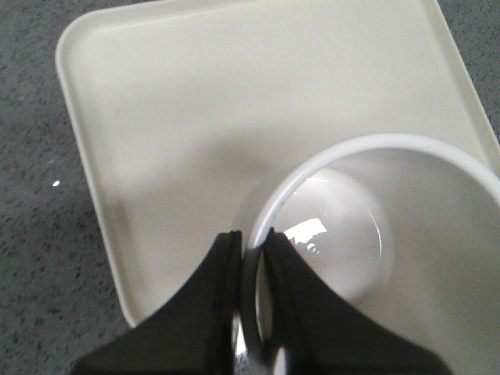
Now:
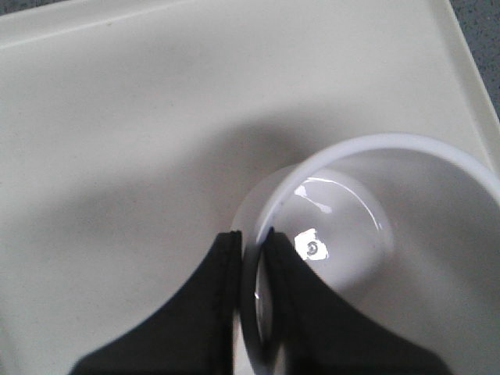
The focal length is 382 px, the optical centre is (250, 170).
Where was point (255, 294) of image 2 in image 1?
moved
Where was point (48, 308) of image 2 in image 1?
[153, 205]
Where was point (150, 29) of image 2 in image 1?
[226, 22]
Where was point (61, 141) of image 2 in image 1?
[165, 93]
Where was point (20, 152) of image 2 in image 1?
[138, 98]
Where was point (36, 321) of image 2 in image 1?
[145, 213]
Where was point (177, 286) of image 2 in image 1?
[241, 200]
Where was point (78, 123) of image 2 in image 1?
[177, 82]
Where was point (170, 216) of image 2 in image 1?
[237, 151]
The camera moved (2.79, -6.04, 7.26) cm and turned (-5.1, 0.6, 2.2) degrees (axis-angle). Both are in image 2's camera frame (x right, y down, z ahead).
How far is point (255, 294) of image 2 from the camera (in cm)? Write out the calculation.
Match in image 1: it moved, so can't triangulate
Estimated depth ~ 11.1 cm
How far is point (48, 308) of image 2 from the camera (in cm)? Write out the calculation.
Match in image 1: (153, 205)
Lens distortion: small
With the camera's turn undone = (153, 205) rotated by (5.1, -0.6, -2.2) degrees = (150, 175)
Shift in y = 175 - 308 = -133 px
Pixels from centre = 175 - 170 = 5 px
Depth = (focal length * move down - pixels from centre * move ahead) / shift = (382 * (-6.04) - 5 * 7.26) / (-133) = (-2307.28 - 36.3) / (-133) = -2343.58 / (-133) = 17.6 cm
